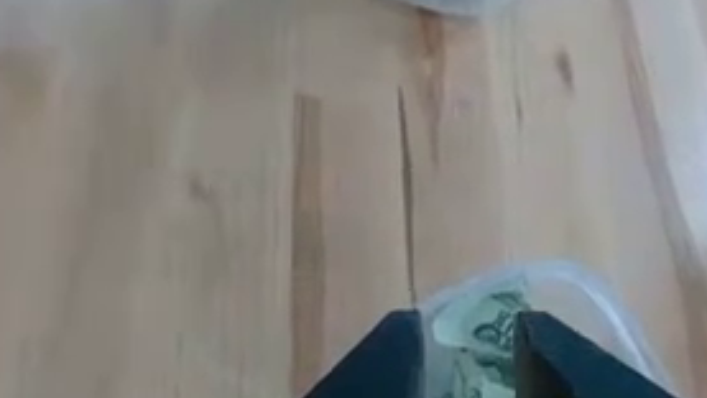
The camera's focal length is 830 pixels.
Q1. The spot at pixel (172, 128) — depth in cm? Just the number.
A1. 29.9

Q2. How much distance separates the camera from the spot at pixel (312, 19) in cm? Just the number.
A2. 34.6

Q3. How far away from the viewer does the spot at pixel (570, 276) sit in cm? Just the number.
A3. 25.4

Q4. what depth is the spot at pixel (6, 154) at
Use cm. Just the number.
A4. 27.4

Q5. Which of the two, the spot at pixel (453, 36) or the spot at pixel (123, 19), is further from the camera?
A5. spot at pixel (453, 36)

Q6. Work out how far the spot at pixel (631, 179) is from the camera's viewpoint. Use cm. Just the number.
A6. 35.8

